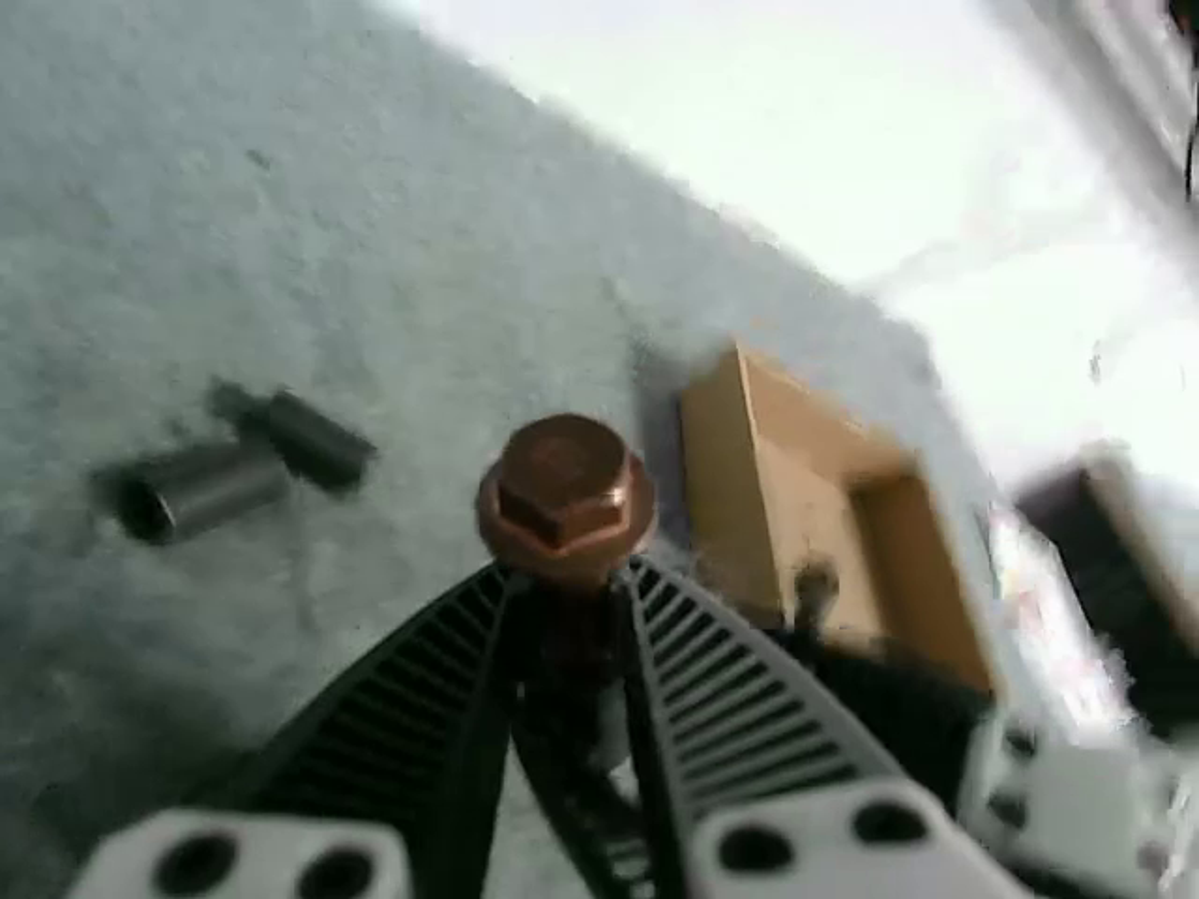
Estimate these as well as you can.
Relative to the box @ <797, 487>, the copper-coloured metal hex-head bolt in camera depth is closer.
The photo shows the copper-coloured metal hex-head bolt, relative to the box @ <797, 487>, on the left.
